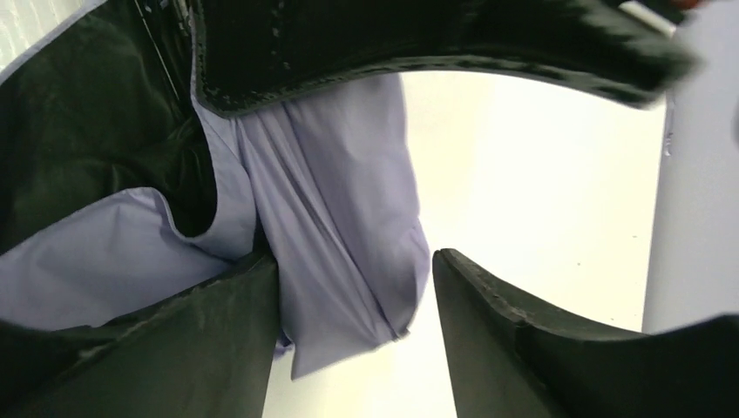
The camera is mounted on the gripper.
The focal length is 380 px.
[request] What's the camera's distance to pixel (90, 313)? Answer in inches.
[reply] 4.4 inches
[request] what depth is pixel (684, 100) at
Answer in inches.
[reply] 19.3 inches
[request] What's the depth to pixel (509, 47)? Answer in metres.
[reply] 0.068 metres
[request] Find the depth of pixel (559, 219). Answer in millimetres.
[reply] 352 millimetres
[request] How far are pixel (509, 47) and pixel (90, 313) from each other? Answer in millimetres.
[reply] 132 millimetres
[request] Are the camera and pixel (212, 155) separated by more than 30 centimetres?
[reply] no
